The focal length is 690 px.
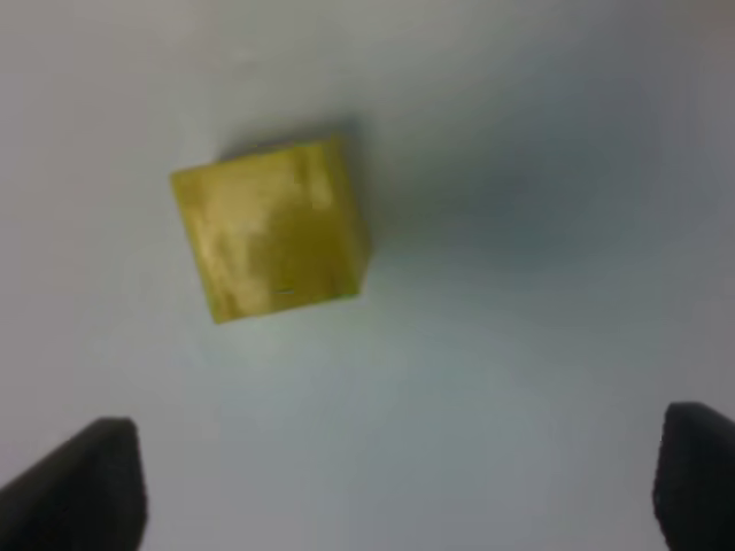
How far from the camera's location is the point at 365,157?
20.9cm

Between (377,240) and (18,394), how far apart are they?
130 mm

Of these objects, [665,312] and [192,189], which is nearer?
[192,189]

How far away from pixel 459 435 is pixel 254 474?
0.07 metres

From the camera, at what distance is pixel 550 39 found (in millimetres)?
200

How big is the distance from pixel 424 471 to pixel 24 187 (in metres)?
0.15

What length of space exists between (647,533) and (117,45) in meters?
0.22

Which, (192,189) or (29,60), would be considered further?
(29,60)

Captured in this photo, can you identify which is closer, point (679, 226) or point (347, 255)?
point (347, 255)

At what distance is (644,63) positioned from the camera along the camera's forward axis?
0.652ft

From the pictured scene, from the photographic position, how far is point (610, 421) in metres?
0.21

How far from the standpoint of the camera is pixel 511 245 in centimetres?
20.9

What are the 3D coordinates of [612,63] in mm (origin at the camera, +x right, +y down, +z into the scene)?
(71, -62, 199)

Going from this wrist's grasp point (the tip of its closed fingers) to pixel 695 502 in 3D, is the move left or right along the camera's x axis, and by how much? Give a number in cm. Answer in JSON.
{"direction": "right", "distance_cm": 4.6}

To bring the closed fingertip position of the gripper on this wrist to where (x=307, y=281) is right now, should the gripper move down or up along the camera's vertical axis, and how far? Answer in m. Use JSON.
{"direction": "up", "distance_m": 0.030}

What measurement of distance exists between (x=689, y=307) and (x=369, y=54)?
0.12 meters

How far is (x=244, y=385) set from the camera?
224 mm

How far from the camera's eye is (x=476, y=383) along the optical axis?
0.22 m

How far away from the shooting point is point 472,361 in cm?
21.6

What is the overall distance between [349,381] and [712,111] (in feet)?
0.44

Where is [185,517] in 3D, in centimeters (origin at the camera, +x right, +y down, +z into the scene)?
(-6.0, 7.9, 23.4)

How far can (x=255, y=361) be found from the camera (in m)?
0.22

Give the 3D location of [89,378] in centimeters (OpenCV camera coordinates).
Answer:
(-9.0, 3.2, 22.8)

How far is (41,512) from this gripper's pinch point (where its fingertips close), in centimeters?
5.5

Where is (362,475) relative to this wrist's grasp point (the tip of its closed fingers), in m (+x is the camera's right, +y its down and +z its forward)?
(-0.006, 0.033, 0.106)
